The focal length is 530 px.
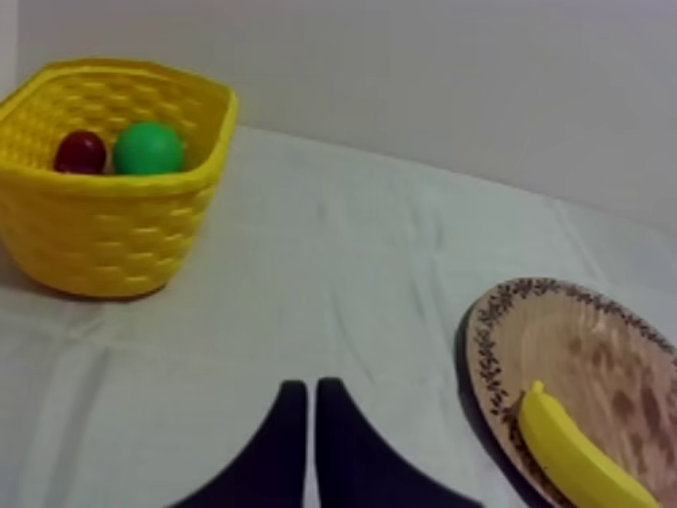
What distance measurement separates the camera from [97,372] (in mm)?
320

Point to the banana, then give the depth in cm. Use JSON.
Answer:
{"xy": [576, 451], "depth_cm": 30.4}

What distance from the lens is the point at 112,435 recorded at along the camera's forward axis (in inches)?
11.19

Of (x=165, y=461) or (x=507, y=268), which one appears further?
(x=507, y=268)

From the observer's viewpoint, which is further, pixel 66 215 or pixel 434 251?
pixel 434 251

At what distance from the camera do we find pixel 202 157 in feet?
1.483

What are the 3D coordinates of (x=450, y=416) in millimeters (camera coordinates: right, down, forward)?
(81, 115, 353)

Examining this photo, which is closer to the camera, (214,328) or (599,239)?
(214,328)

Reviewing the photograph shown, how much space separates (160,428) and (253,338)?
0.103m

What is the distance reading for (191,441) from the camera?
29.7cm

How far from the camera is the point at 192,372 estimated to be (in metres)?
0.340

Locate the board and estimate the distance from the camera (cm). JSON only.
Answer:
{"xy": [616, 353], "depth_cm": 44.1}

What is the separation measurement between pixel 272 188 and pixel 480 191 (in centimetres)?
27.2

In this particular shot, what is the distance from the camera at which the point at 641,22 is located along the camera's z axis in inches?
22.20

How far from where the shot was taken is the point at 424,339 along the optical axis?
412 millimetres

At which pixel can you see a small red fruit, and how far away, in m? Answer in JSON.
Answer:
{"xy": [80, 153], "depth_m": 0.435}

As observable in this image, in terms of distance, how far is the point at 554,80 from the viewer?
2.030 feet

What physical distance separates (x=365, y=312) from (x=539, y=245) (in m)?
0.266

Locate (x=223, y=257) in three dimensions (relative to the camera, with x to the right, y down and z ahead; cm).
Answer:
(-9.9, 0.3, 44.5)

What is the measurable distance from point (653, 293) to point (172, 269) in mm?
535

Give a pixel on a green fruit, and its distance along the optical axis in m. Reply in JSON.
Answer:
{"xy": [146, 147], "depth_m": 0.428}
